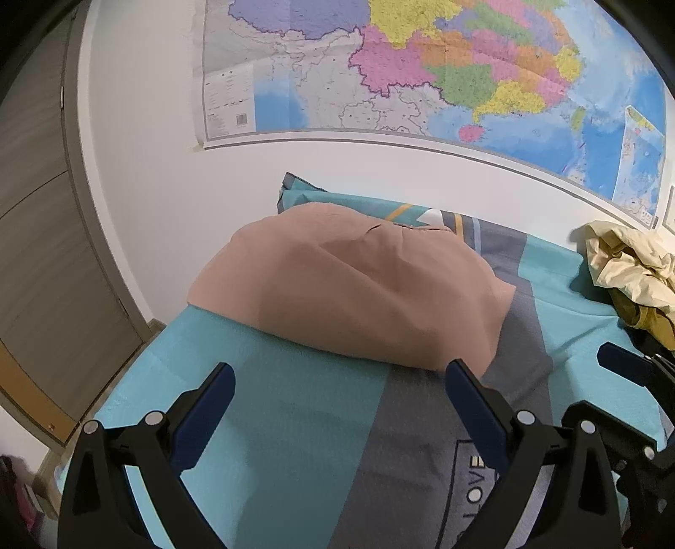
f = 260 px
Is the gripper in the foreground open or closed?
Wide open
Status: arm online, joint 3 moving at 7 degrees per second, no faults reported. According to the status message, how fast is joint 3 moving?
Joint 3 is moving at 7 degrees per second.
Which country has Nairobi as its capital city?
Kenya
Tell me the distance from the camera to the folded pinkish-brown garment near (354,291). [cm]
21.9cm
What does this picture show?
A robot gripper faces a pinkish-brown piece of fabric lying on a teal and grey bed, with a colourful map on the wall behind and a wooden door to the left.
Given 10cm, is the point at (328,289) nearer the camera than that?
No
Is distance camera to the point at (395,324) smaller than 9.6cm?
No
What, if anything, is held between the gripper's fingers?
The gripper isn't holding anything.
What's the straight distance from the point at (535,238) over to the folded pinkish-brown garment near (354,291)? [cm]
34.2cm
